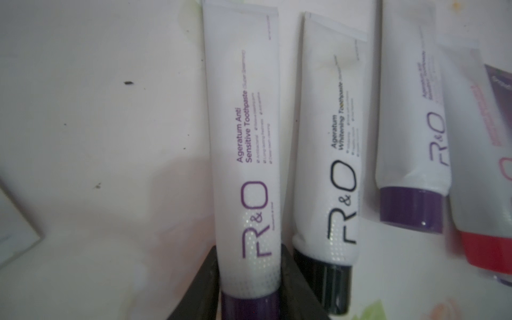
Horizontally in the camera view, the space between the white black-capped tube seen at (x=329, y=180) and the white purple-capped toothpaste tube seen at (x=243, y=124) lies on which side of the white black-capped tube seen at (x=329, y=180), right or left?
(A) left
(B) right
(A)

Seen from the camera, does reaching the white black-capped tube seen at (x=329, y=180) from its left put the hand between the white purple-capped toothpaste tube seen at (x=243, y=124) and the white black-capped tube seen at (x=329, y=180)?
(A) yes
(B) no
(A)

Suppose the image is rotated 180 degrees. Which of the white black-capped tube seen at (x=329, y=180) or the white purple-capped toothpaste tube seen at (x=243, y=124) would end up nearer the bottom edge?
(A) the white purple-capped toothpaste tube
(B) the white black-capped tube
(A)

